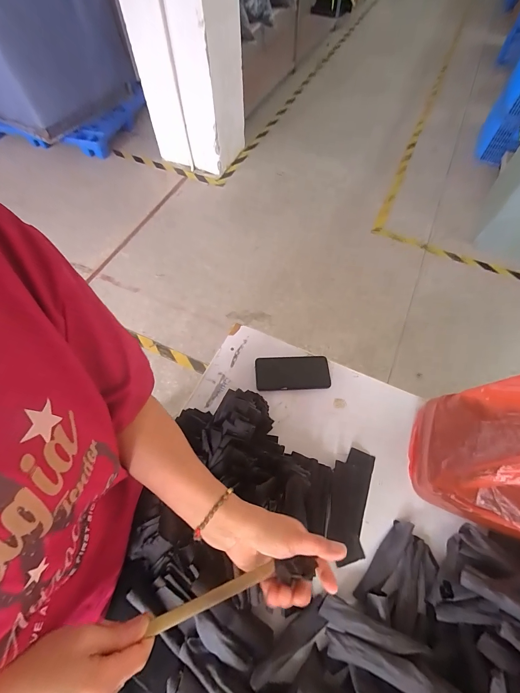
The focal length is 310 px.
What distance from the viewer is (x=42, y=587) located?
261mm

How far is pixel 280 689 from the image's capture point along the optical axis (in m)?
0.453

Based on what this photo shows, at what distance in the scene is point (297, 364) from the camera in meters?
0.708

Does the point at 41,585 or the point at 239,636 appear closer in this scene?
the point at 41,585

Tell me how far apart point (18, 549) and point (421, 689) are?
498mm

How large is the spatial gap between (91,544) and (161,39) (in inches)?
95.36

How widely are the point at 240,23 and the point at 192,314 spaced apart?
70.52 inches

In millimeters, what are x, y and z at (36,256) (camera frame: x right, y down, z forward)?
(-170, -68, 235)

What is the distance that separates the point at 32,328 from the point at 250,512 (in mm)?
296

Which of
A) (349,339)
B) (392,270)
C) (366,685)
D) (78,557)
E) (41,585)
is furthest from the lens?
(392,270)

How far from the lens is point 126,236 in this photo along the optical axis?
7.100 ft

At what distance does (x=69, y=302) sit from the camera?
0.256m

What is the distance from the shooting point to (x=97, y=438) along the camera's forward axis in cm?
30.6

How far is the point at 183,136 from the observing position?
2.225 metres

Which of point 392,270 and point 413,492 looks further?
point 392,270

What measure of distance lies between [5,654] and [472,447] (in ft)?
1.968

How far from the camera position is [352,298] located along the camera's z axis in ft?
6.062

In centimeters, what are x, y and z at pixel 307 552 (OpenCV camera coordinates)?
(5.3, 23.1, 34.7)

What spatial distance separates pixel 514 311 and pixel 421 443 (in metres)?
1.859

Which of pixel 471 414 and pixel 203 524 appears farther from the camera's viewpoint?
pixel 471 414

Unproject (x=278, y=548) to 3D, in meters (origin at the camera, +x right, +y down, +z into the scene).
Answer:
(0.021, 0.226, 0.347)

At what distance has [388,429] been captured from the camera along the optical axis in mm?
644

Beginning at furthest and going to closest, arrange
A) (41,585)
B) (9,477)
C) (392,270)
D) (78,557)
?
(392,270)
(78,557)
(41,585)
(9,477)
